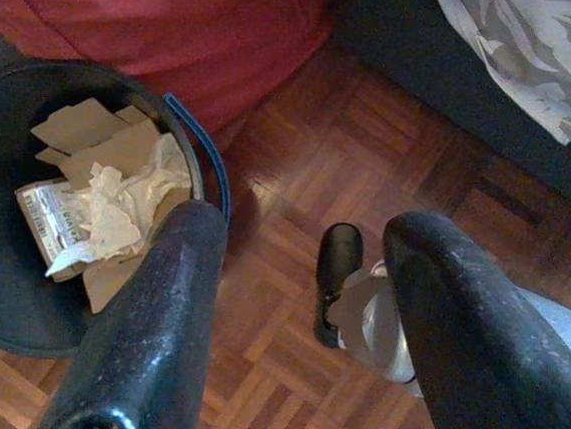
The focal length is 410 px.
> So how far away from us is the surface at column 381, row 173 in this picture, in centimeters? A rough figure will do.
68cm
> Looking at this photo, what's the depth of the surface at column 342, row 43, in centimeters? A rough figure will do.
62cm
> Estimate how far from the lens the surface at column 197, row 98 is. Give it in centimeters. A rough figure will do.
51cm
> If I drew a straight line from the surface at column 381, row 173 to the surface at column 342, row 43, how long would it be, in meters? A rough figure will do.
0.22m
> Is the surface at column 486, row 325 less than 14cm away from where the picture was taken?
yes
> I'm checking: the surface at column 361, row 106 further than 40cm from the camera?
yes
